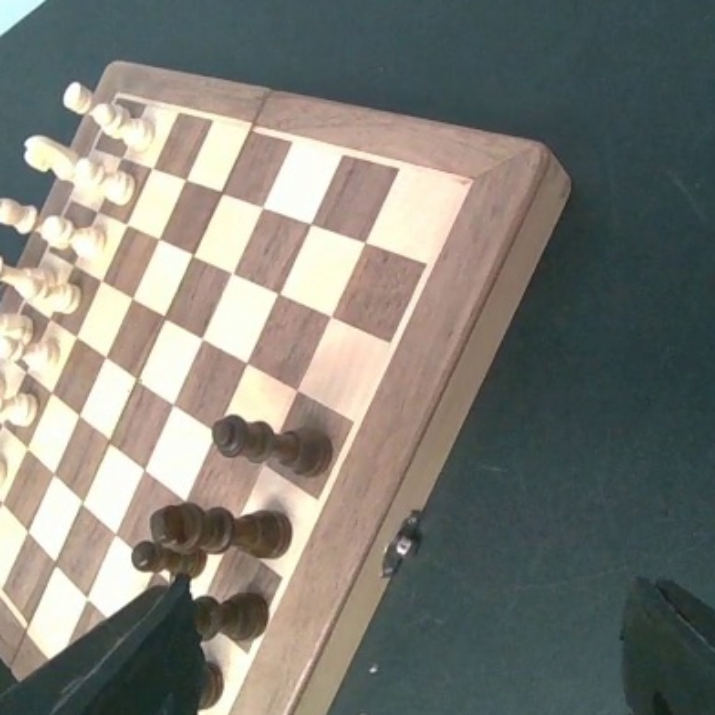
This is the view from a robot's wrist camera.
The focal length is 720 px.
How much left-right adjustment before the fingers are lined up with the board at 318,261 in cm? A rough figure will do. 3 to the left
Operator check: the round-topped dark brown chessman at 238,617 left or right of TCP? left
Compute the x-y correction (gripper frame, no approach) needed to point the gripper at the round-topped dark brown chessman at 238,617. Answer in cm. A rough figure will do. 6 to the left / 11 down
